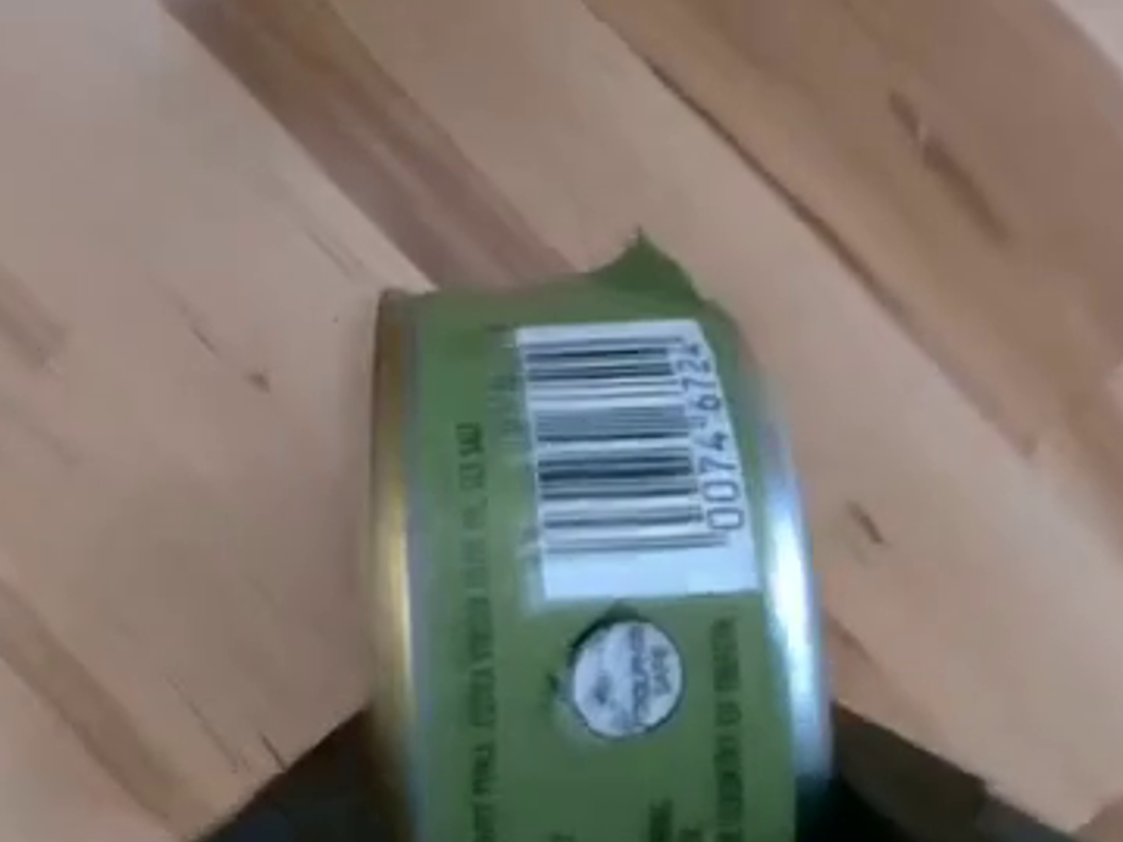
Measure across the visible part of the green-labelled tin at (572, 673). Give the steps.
Real size ~ 3.5 cm
Endpoints: (373, 678), (823, 667)
Size in the image = sqrt((823 - 373)**2 + (678 - 667)**2) = 450 px
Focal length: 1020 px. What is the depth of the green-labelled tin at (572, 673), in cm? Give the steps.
Distance from the camera = focal length * real size / size in the image = 1020 * 3.5 / 450 = 7.9 cm
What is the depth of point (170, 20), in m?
0.15
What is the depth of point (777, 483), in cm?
8.5
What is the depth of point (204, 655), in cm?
16.9
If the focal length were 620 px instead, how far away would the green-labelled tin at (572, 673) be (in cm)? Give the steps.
Distance from the camera = focal length * real size / size in the image = 620 * 3.5 / 450 = 4.8 cm
